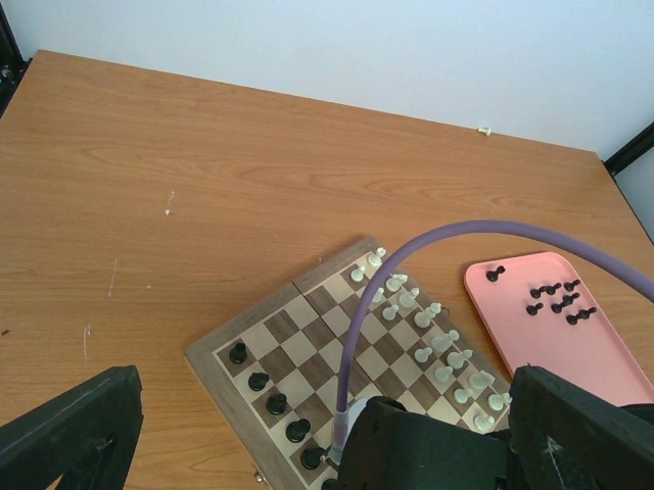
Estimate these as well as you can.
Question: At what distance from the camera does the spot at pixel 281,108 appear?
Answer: Looks like 0.681 m.

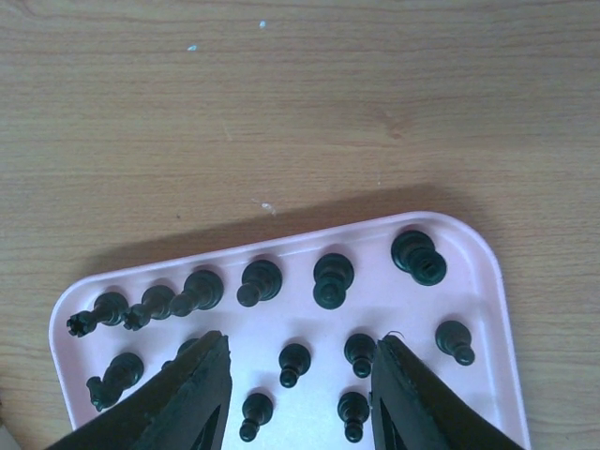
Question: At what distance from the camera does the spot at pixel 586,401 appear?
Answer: Looks like 0.169 m.

